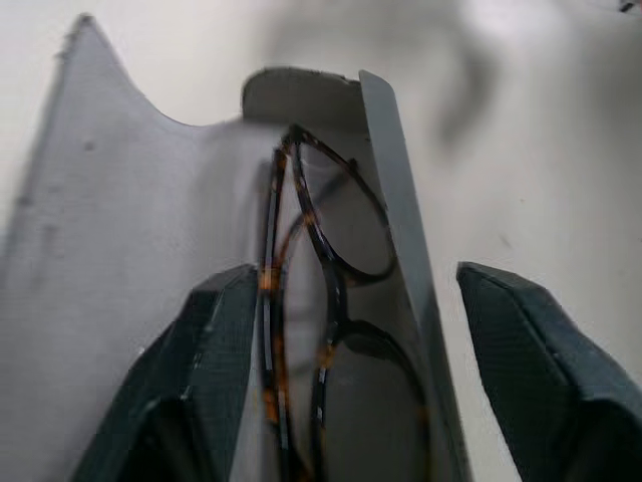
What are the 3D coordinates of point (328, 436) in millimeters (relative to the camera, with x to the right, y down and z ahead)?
(1, 51, 104)

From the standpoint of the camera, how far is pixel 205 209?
13.8 cm

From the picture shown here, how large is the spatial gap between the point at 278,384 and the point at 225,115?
0.107 meters

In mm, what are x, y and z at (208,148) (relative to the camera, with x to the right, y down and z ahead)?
(-44, -36, 151)

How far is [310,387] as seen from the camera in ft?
0.360

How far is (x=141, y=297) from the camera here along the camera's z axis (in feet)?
0.371

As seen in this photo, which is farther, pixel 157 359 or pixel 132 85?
pixel 132 85

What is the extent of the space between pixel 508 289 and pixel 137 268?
0.100 meters

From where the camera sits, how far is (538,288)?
0.251ft

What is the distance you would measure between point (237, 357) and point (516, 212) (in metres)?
0.126

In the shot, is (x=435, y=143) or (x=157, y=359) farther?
(x=435, y=143)

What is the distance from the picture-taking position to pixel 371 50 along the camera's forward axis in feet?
0.626

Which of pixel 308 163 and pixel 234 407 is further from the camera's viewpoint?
pixel 308 163

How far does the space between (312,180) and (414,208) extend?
45mm

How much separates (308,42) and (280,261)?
0.119 metres

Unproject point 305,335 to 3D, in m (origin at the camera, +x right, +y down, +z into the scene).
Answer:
(-0.005, 0.028, 0.118)

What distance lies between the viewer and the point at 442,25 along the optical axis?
0.205 metres

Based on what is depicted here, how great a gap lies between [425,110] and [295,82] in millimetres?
64

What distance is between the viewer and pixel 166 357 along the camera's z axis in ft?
0.209

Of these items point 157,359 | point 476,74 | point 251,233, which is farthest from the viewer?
point 476,74

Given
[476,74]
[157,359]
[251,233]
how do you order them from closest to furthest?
[157,359] < [251,233] < [476,74]

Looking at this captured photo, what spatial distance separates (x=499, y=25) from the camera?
211mm

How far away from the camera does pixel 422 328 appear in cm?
9.6
